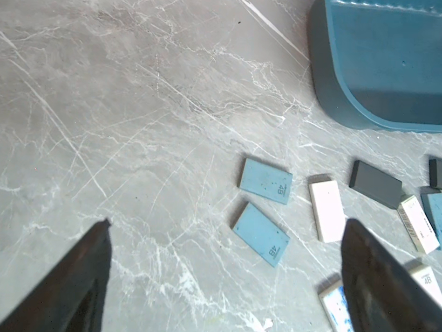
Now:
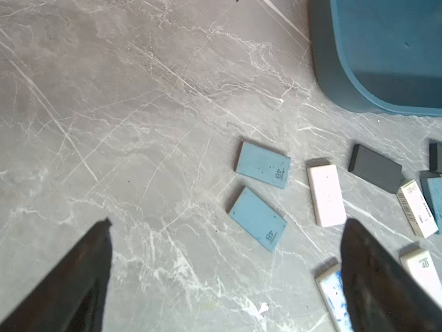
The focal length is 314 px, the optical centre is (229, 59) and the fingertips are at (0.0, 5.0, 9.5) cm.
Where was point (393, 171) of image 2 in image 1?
[393, 187]
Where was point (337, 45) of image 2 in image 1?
[335, 65]
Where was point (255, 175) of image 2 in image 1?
[257, 191]
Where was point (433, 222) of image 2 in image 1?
[435, 237]
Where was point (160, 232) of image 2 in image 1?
[166, 248]
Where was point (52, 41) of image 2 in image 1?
[64, 63]
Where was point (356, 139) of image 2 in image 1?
[356, 156]
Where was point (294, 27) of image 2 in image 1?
[294, 47]
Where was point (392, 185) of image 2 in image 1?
[393, 200]
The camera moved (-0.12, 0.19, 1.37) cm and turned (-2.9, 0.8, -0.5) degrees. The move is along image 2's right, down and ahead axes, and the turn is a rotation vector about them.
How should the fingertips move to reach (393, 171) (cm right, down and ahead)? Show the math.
Match in image 1: (393, 187)
Lens distortion: small, but non-square pixels can throw off triangulation
Estimated depth ≈ 28.2 cm
Right of the camera ≈ 14.8 cm
Down from the camera ≈ 9.4 cm
From the fingertips = (right, down, depth) − fingertips = (14.8, 9.4, 28.2) − (0.0, 5.0, 9.5) = (14.8, 4.4, 18.7) cm
Would closing now pinch that exact spot? no
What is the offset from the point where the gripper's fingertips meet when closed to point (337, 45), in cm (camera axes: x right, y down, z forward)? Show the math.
Match in image 1: (335, 65)
Lens distortion: small
Corrected for the turn = (335, 65) rotated by (2.9, -0.8, 0.5) degrees = (330, 50)
Parallax in x = 330 − 337 = -7 px, too small to triangulate
Estimated depth ≈ 24.6 cm
Right of the camera = (x − centre x) × depth ÷ focal length = (337 − 229) × 24.6 ÷ 314 = 8.5 cm
Down from the camera = (y − centre y) × depth ÷ focal length = (45 − 59) × 24.6 ÷ 314 = -1.1 cm
From the fingertips = (right, down, depth) − fingertips = (8.5, -1.1, 24.6) − (0.0, 5.0, 9.5) = (8.5, -6.1, 15.1) cm
Would closing now pinch that exact spot? no
